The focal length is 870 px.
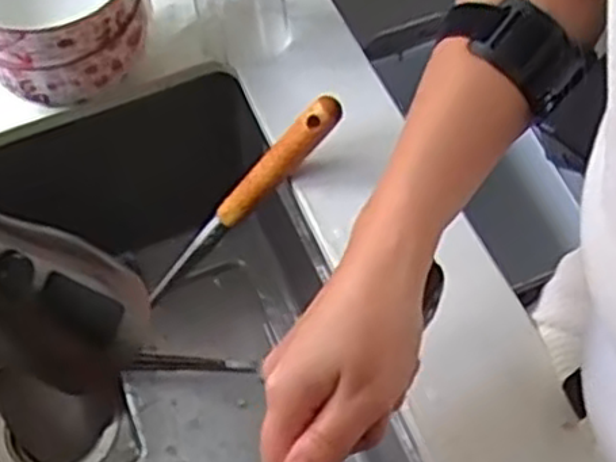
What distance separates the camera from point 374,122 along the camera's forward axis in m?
0.617

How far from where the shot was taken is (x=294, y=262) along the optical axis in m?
0.836

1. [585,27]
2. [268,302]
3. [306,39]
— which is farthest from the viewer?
[268,302]

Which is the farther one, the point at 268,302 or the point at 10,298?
the point at 268,302

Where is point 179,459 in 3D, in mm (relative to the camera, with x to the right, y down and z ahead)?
(-106, 189, 726)

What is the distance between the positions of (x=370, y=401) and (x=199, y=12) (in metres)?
0.379

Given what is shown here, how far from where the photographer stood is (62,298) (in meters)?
0.289

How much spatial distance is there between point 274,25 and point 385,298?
0.315m

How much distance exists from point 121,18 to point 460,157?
268 millimetres

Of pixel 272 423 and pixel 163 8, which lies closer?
pixel 272 423

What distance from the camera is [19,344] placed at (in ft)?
0.969

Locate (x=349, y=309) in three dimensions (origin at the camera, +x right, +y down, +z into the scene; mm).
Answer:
(19, 35, 396)

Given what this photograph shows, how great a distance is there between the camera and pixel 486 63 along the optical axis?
0.419 meters

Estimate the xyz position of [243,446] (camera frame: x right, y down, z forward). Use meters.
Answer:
(-0.054, 0.178, 0.730)

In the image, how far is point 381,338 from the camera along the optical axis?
0.395 m

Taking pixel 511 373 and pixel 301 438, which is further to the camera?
pixel 511 373

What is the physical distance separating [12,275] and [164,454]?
1.589 ft

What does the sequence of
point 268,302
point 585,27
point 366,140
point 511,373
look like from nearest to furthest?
point 585,27 < point 511,373 < point 366,140 < point 268,302

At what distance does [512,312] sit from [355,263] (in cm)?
15.8

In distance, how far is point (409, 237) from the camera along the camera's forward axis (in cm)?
40.7

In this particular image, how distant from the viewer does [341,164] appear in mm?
599

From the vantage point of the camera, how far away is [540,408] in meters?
0.512

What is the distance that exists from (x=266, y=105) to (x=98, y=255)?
34.7 centimetres
